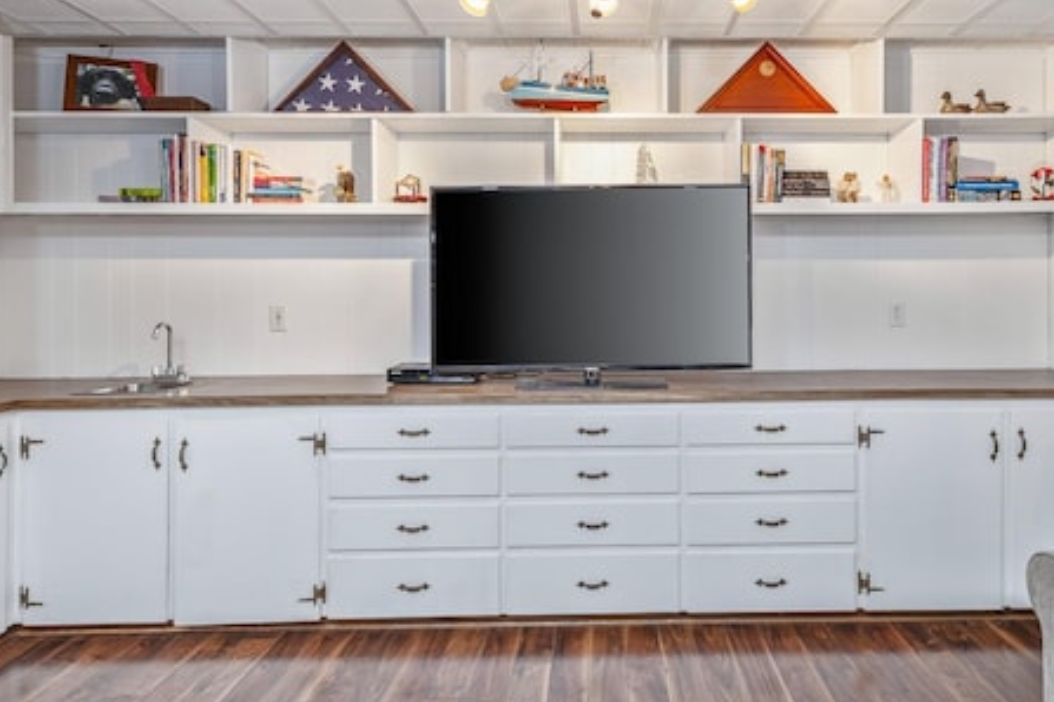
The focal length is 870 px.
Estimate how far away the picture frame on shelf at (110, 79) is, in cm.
354.9
